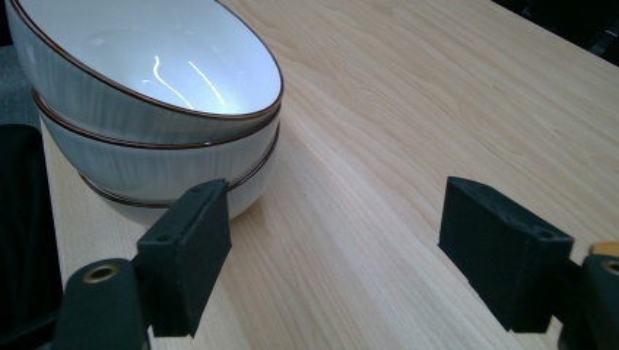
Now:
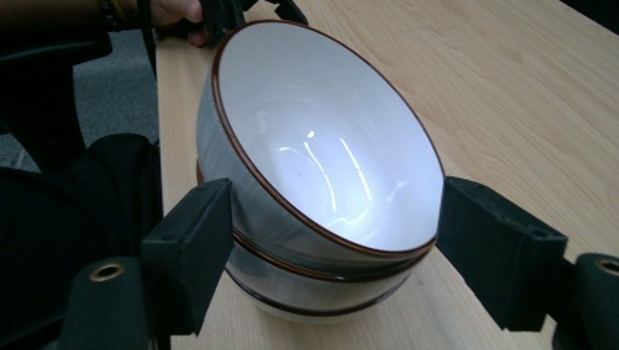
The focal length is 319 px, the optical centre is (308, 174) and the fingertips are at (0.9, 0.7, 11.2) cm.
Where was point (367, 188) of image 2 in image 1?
[220, 98]
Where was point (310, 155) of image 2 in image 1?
[160, 81]
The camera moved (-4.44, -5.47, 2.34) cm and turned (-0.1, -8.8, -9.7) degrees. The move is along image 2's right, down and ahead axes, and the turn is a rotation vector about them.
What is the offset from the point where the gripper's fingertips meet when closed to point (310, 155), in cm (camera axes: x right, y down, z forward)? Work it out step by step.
Match in image 1: (160, 81)
Lens distortion: small
With the camera's turn undone = (160, 81) rotated by (0.1, 8.8, 9.7) degrees = (232, 67)
Shift in y = 67 - 155 = -88 px
Pixels from centre = 67 - 174 = -107 px
Depth = (focal length × move down - pixels from centre × move ahead) / shift = (319 × (-5.47) - (-107) × 2.34) / (-88) = (-1744.93 - (-250.38)) / (-88) = -1494.55 / (-88) = 17.0 cm
Right of the camera = (x - centre x) × depth / focal length = (310 - 308) × 17.0 / 319 = 0.1 cm
Down from the camera = (y - centre y) × depth / focal length = (155 - 174) × 17.0 / 319 = -1.0 cm
Offset = (right, down, depth) - fingertips = (0.1, -1.0, 17.0) - (0.9, 0.7, 11.2) = (-0.8, -1.7, 5.8) cm
Between the fingers? no
